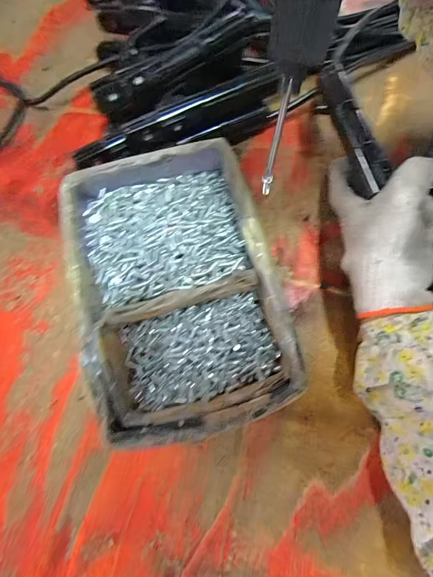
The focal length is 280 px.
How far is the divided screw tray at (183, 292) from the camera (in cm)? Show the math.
Opposite edges: (138, 155), (210, 434)
True size ≈ 27.9 cm
Size in the image = √((210 − 138)² + (434 − 155)²) = 288 px
Distance = focal length × true size / size in the image = 280 × 27.9 / 288 = 27.1 cm
